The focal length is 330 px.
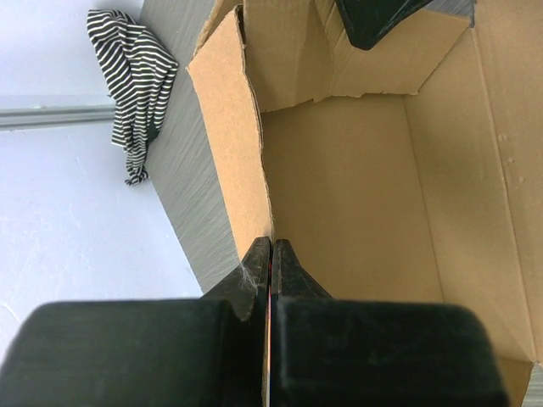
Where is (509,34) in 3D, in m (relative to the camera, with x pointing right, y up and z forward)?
(0.151, 0.109, 0.209)

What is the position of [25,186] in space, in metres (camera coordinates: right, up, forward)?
(-0.460, 0.034, 0.613)

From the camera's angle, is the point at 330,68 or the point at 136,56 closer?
the point at 330,68

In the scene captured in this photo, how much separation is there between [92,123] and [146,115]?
245 mm

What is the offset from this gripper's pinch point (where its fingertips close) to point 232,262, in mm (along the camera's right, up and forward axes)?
(-63, -77, 397)

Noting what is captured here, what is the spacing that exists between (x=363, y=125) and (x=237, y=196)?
4.65 inches

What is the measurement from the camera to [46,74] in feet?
1.998

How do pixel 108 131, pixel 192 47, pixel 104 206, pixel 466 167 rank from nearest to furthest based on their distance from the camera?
pixel 466 167, pixel 192 47, pixel 104 206, pixel 108 131

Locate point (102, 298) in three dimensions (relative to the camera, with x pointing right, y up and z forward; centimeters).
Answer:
(-30.9, -16.9, 59.9)

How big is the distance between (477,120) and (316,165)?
0.124 m

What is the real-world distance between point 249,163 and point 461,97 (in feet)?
0.585

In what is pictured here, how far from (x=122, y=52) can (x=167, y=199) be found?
269 mm

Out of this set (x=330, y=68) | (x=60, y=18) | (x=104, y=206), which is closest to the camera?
(x=330, y=68)

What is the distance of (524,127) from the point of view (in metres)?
0.216

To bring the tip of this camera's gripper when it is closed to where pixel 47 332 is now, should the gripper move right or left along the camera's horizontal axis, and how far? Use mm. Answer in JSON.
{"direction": "left", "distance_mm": 20}

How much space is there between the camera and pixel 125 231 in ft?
2.221

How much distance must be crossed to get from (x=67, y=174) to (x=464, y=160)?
697mm

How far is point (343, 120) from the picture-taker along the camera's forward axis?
0.228 metres

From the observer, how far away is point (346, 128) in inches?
9.04

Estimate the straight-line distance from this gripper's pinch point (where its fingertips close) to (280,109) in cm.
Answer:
9.1

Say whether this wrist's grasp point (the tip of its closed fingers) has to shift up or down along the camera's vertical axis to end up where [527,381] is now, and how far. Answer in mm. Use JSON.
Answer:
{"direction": "down", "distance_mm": 112}

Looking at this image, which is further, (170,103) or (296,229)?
(170,103)

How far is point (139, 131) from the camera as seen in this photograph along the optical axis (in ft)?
1.984

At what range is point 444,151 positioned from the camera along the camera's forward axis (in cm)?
25.5

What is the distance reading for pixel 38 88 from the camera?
63.1cm

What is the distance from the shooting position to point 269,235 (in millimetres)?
149

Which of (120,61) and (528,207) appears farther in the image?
(120,61)
